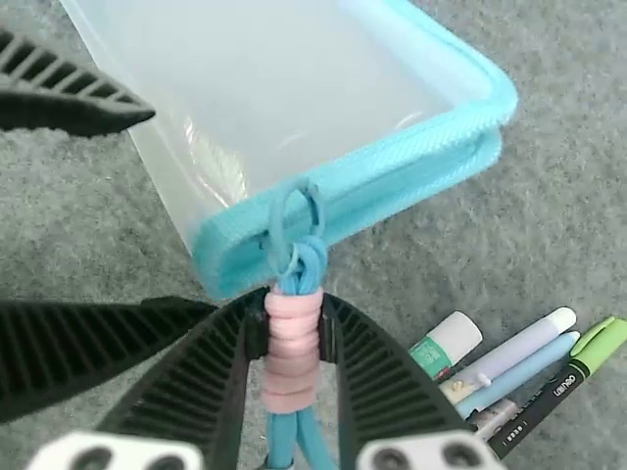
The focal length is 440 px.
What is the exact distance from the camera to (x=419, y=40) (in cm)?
25.5

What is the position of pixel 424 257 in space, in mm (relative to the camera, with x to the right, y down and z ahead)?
(58, 12, 249)

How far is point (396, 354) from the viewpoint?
0.339 feet

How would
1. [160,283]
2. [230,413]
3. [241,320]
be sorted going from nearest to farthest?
[230,413], [241,320], [160,283]

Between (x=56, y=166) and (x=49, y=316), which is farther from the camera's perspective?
(x=56, y=166)

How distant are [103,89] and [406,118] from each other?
179mm

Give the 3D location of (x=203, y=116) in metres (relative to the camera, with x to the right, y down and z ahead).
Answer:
(-0.067, -0.067, 0.249)

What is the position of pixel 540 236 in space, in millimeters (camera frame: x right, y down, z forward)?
(129, 1, 262)

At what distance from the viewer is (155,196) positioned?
0.239m

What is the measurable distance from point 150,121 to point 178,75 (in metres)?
0.031

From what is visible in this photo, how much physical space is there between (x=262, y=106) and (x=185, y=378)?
192mm

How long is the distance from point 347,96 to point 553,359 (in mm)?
188

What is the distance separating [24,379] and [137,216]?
16.2 centimetres

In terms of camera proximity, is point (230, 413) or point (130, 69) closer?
point (230, 413)

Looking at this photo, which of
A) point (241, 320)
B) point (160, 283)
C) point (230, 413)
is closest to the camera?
point (230, 413)

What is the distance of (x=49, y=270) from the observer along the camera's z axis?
8.94 inches

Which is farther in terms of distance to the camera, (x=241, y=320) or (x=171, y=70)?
(x=171, y=70)

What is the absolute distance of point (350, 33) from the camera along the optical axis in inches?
10.51

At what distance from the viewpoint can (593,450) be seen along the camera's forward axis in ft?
0.804

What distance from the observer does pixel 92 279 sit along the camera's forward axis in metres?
0.229

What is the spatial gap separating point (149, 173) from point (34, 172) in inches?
2.29

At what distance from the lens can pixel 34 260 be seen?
227 mm

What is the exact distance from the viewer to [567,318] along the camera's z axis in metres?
0.250
